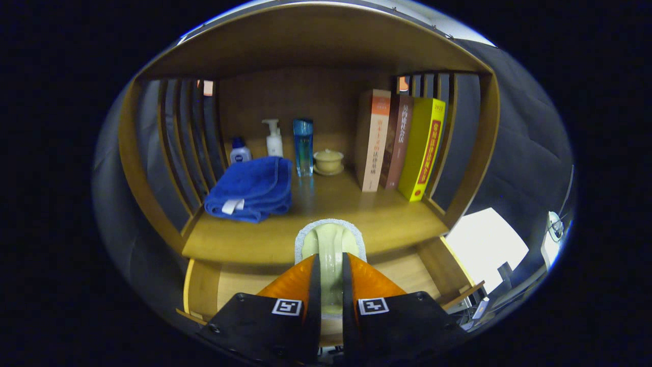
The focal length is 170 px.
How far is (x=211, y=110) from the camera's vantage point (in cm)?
33.4

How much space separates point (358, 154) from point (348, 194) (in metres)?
0.143

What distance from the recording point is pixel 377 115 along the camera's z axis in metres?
0.312

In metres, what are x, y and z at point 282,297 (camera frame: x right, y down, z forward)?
(-0.026, 0.068, 0.070)

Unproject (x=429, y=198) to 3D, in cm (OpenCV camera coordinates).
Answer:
(24.7, 2.4, 36.6)

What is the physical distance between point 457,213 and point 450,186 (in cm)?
117.7

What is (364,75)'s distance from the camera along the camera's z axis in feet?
1.284

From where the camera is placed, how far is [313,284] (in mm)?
89

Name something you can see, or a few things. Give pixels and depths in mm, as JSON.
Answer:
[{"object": "open drawer", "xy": [407, 270], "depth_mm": 330}, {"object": "countertop", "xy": [286, 234], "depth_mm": 288}, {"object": "small lidded cup", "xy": [328, 161], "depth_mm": 459}]

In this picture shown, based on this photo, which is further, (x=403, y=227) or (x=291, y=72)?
(x=291, y=72)

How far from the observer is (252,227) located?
11.76 inches

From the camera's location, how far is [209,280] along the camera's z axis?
23.3 centimetres

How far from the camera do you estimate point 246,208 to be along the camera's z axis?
299 mm

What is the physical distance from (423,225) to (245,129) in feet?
1.847

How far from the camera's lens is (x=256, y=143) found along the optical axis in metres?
0.470

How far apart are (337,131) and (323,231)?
1.403ft

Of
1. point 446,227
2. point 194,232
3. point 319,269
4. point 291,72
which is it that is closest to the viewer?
point 319,269

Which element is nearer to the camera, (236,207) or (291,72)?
(236,207)
